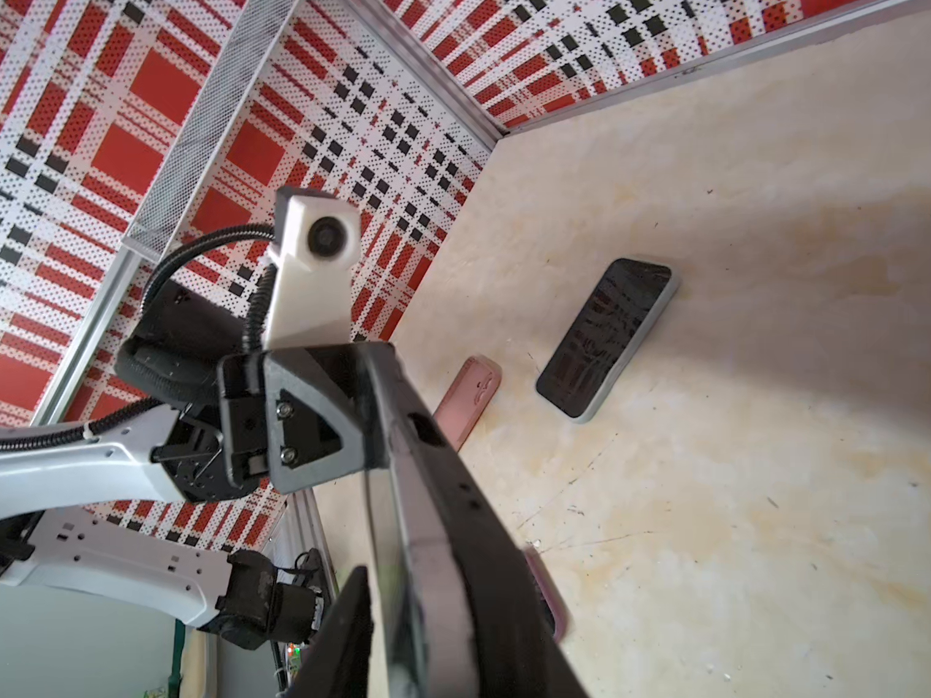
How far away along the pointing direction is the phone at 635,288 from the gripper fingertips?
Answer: 11.4 inches
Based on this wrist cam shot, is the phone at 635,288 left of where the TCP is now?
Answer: no
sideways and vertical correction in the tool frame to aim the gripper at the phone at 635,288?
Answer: right 7.5 inches; down 1.1 inches
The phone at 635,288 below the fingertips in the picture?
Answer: no
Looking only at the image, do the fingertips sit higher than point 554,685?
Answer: yes
